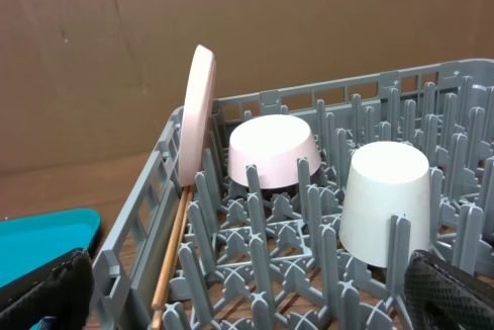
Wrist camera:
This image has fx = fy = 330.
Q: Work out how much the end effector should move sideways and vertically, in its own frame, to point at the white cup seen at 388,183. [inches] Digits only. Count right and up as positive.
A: [4.0, -2.1]
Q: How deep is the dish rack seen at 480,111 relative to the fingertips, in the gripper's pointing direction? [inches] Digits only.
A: 12.9
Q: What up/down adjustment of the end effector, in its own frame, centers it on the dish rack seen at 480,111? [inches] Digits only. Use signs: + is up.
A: -2.4
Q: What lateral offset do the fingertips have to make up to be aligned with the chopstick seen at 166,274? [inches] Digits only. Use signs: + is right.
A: -2.9
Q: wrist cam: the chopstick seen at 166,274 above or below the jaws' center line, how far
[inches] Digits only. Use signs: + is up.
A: -6.1
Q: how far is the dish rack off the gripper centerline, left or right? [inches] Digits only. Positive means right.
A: 11.6
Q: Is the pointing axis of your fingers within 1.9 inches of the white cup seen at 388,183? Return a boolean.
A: false
